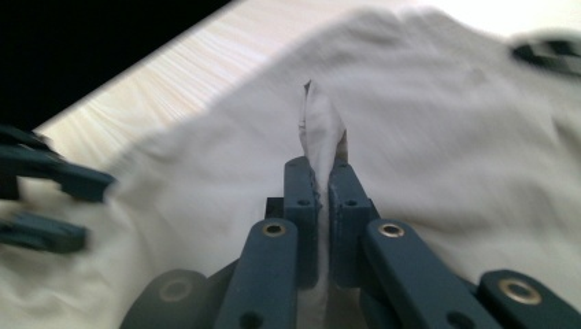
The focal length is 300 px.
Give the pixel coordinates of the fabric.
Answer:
[319,129]

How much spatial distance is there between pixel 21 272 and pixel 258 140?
18.3cm

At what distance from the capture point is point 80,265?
0.634 feet

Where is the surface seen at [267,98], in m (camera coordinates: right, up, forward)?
(-0.017, 0.055, 0.241)

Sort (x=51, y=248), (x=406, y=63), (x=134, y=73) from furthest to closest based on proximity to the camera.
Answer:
1. (x=134, y=73)
2. (x=406, y=63)
3. (x=51, y=248)

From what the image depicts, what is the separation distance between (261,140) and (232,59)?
137 mm

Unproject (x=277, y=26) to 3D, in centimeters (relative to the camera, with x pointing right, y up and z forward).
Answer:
(-1.3, 15.5, 33.1)

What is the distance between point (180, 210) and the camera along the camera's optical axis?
0.651 feet

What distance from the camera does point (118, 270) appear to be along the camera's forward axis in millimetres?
184

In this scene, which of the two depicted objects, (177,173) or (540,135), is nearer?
(540,135)

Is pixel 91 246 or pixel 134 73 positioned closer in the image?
pixel 91 246

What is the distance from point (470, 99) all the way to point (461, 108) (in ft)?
0.03

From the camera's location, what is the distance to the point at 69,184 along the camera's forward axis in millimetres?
209

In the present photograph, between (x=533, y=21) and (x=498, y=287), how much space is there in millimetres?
278

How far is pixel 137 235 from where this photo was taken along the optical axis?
0.640 feet

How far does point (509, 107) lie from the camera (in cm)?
18.4

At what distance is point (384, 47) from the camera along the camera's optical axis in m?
0.23

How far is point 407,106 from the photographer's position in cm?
19.4
